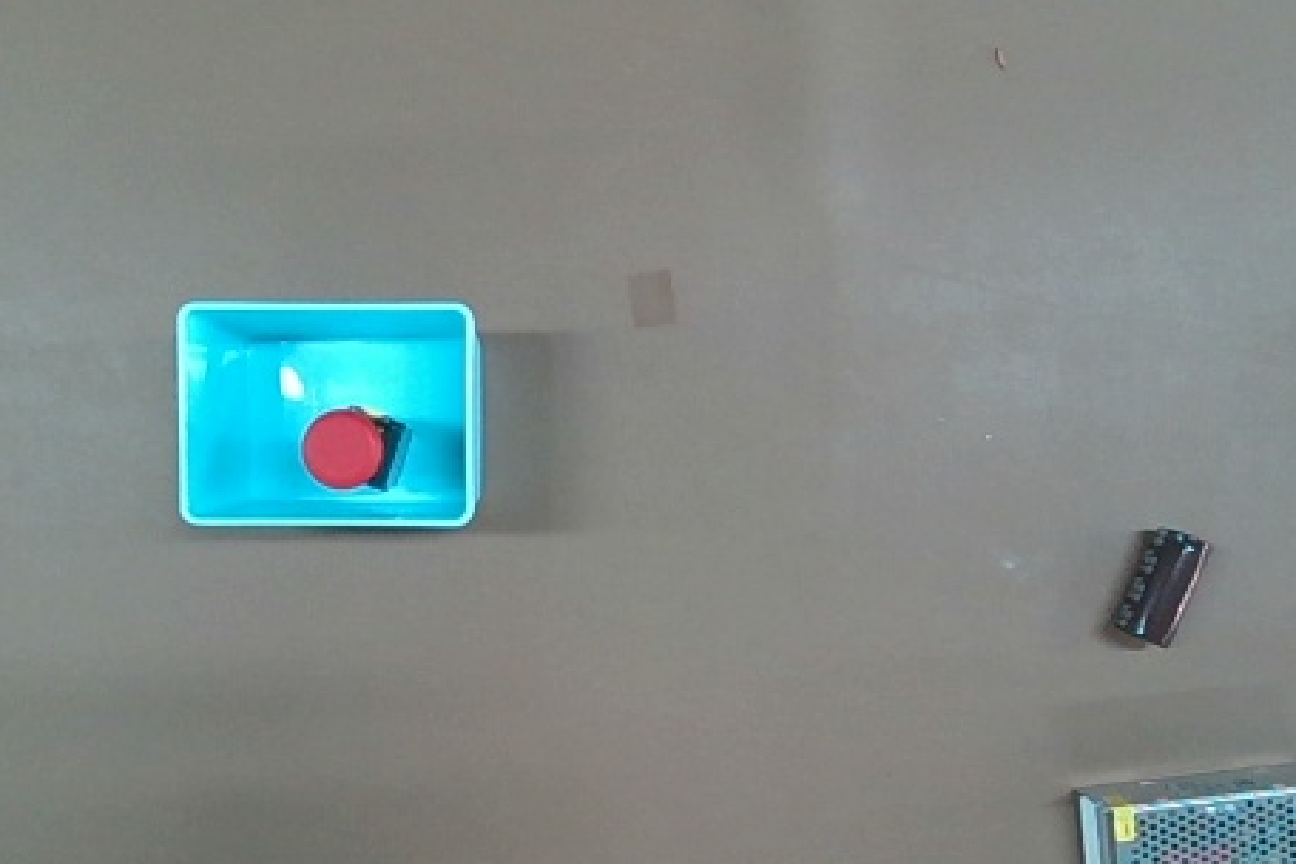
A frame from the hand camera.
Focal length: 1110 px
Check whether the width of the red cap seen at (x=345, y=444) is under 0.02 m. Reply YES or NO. NO.
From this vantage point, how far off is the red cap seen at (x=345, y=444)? 21.2 in.
